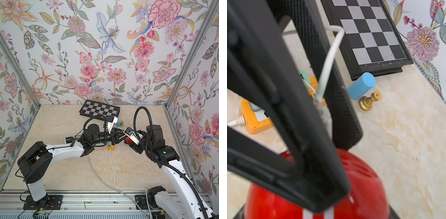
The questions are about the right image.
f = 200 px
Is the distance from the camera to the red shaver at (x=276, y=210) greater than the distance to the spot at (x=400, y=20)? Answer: nope
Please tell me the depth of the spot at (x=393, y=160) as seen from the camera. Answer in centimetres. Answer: about 41.6 cm
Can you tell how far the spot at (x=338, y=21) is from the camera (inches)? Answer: about 17.6 in
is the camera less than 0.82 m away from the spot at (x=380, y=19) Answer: yep
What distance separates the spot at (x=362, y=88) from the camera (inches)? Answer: about 15.2 in
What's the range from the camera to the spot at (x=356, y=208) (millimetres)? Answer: about 69 mm
